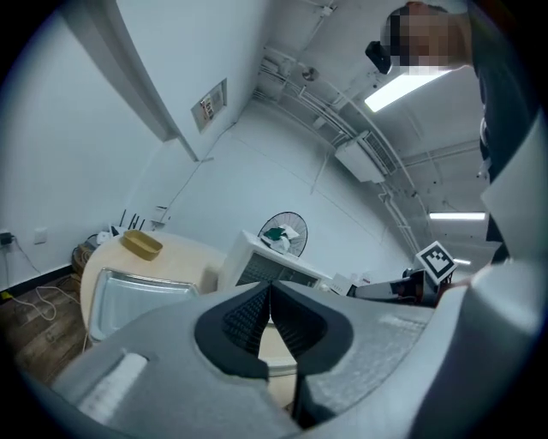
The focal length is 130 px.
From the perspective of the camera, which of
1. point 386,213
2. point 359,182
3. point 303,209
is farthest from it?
point 386,213

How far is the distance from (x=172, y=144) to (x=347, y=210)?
3.020 m

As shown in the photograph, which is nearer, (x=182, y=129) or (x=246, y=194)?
(x=182, y=129)

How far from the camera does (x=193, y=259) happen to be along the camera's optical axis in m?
0.630

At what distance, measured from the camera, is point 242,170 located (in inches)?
75.70

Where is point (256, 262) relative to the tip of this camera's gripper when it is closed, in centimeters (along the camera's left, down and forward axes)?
(8.4, 18.7, 56.1)

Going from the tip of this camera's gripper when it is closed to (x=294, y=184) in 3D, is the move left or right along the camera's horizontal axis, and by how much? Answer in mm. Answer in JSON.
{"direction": "right", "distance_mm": 394}

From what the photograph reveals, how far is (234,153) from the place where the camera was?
1880 mm

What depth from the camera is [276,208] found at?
2070 millimetres

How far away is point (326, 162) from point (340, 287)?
219.2 cm

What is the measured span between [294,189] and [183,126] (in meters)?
1.763

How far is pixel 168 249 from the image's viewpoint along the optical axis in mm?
552

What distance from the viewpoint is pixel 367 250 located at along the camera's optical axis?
105.36 inches

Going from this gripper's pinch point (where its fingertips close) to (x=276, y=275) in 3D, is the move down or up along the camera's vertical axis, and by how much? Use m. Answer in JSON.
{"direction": "down", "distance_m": 0.282}

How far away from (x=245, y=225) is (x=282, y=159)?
4.146ft

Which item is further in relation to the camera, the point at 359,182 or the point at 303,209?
the point at 359,182

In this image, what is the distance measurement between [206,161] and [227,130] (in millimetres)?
632

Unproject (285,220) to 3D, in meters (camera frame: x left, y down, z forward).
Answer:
(-0.181, 0.033, 1.556)

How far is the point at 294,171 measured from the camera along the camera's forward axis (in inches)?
84.77

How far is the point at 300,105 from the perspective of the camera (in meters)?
1.979

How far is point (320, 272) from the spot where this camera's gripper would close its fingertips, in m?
0.525

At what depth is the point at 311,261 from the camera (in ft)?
7.368

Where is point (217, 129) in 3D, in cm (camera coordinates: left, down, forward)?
(75.6, -128.2, 157.8)

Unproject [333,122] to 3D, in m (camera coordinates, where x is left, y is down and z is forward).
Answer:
(-1.082, -1.650, 1.802)

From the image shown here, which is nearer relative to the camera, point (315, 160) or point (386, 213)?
point (315, 160)

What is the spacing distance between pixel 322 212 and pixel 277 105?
84.31 inches

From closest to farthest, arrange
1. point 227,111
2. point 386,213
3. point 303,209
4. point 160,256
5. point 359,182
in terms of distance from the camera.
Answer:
point 160,256 → point 227,111 → point 303,209 → point 359,182 → point 386,213
